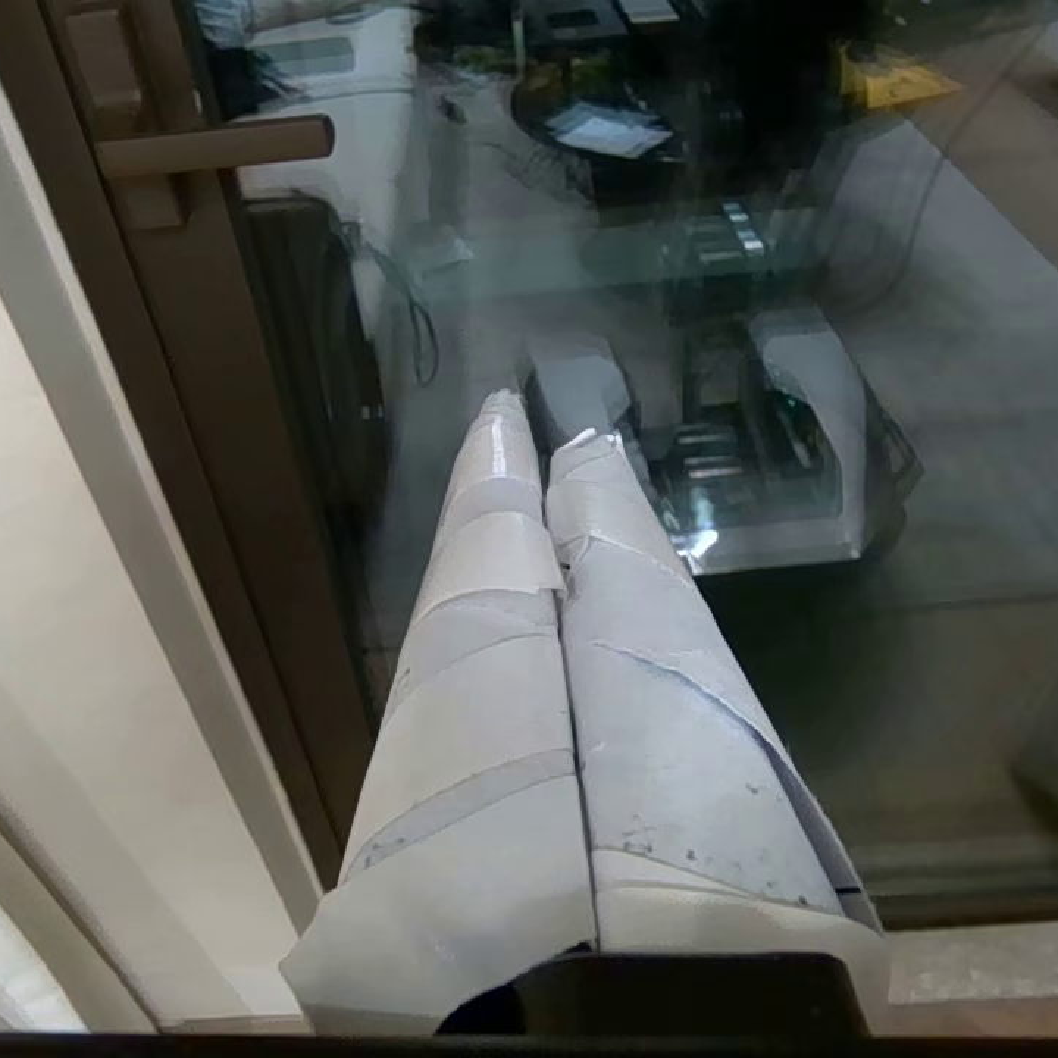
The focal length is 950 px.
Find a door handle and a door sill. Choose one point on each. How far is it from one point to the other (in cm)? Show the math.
Door handle: pixel (215, 146), depth ≈ 46.4 cm
Door sill: pixel (1030, 955), depth ≈ 111.7 cm
Offset in the image plane ≈ 105.0 cm
Depth offset = 111.7 - 46.4 = 65.3 cm
Straight-line distance = sqrt(offset in the image plane^2 + depth offset^2) = sqrt(105.0^2 + 65.3^2) = 123.6 cm
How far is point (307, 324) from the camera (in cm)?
60.2
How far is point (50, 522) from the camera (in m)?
0.532
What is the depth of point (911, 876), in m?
1.137
